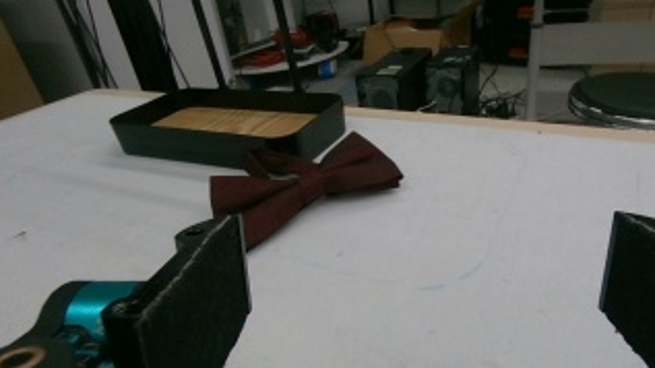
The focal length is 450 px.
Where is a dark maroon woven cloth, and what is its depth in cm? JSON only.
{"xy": [354, 168], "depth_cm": 29.4}
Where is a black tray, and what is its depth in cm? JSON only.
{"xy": [193, 145], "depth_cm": 36.1}
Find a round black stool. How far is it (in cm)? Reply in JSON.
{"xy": [643, 102], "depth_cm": 95.7}
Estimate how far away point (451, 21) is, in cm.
244.7
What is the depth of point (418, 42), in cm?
248.4
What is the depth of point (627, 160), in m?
0.306
